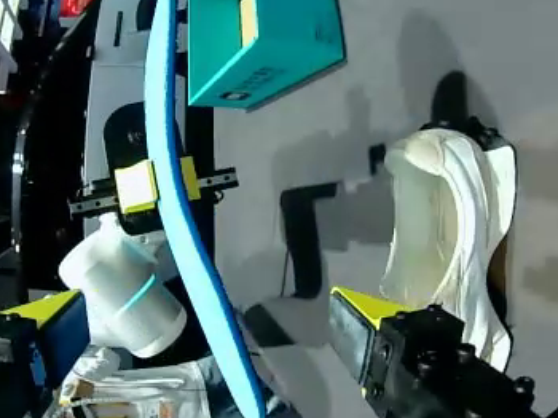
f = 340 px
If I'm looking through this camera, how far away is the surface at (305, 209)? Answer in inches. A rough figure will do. 22
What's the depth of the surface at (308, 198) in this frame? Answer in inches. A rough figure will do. 22
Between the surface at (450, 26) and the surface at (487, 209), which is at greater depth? surface at (450, 26)
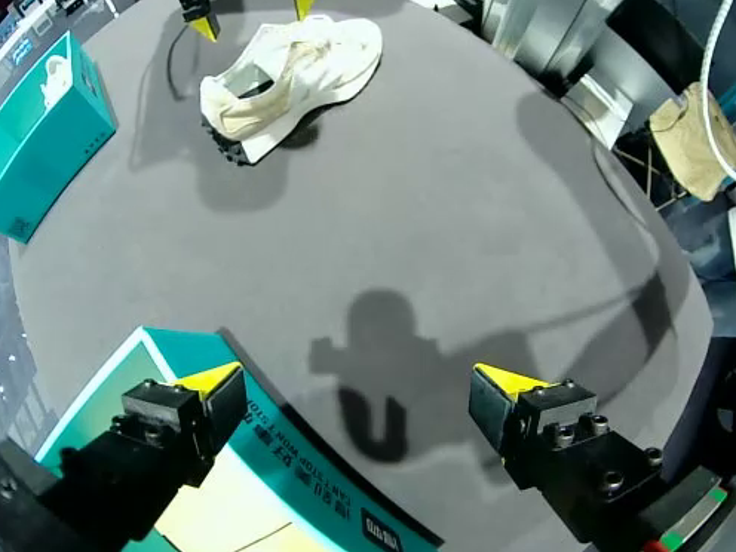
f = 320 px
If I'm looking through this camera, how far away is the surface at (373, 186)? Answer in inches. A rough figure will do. 14
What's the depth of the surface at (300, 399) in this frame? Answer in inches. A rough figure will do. 12
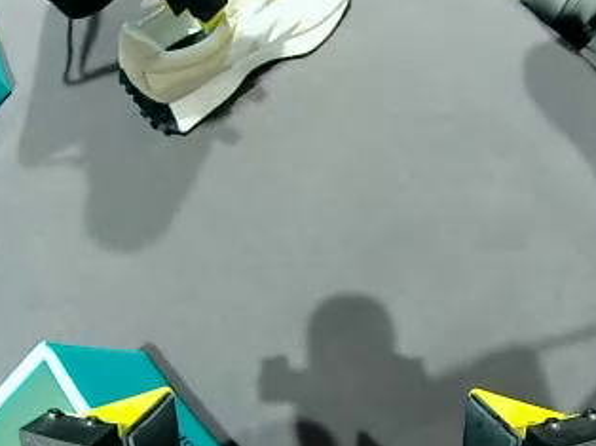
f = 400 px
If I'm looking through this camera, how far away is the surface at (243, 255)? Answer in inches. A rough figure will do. 13
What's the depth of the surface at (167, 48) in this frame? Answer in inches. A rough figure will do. 13
